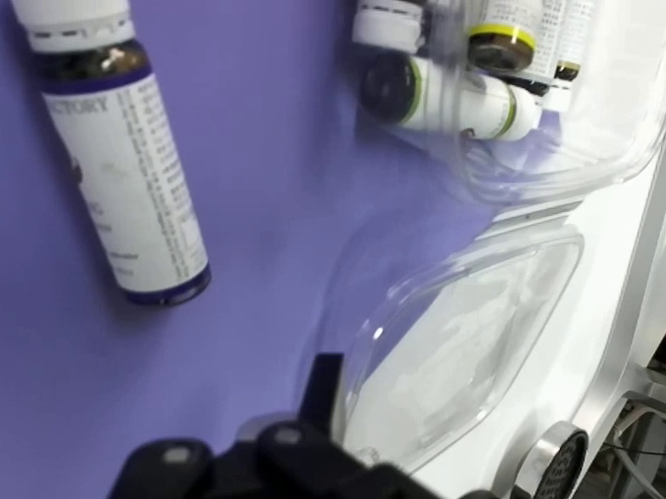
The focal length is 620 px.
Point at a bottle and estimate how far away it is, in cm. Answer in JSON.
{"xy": [99, 86], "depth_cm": 13.4}
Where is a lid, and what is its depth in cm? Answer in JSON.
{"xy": [443, 342], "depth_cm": 33.1}
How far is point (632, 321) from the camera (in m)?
0.543
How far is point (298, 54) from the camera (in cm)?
19.7
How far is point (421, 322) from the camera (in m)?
0.308
